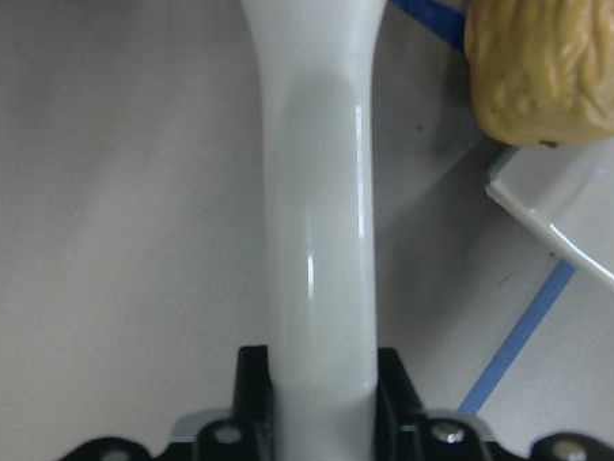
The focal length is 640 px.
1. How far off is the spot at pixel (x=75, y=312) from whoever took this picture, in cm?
roughly 20.1 cm
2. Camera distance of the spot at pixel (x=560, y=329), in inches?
roughly 10.4 in
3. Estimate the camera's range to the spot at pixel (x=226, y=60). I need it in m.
roughly 0.190 m
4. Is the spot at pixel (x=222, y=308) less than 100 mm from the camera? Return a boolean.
false
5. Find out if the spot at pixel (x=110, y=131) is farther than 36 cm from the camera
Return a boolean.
false
